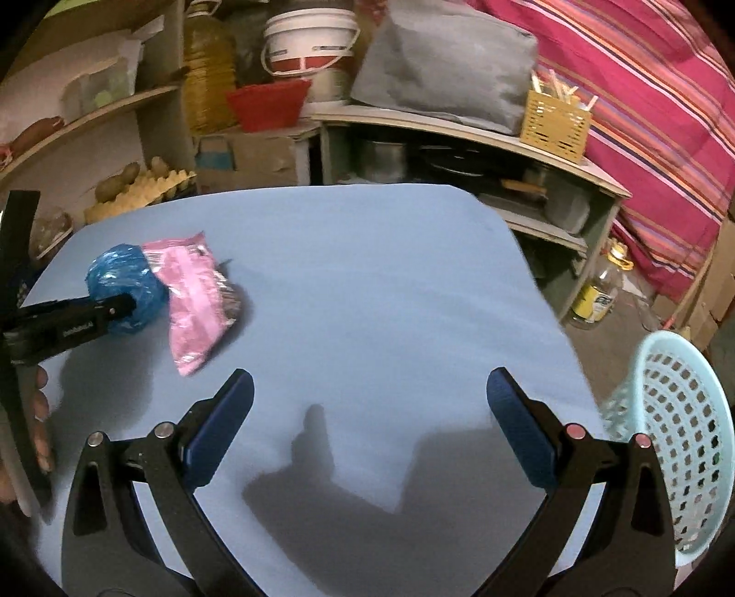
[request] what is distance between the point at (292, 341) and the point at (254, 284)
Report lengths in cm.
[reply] About 7.1 centimeters.
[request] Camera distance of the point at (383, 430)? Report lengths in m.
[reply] The depth is 0.142 meters.
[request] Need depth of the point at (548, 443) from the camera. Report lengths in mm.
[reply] 60 millimeters.
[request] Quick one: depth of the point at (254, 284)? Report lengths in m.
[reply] Close to 0.223 meters.
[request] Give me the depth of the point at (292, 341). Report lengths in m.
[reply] The point at (292, 341) sits about 0.184 meters away.
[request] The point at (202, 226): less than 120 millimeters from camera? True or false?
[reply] False
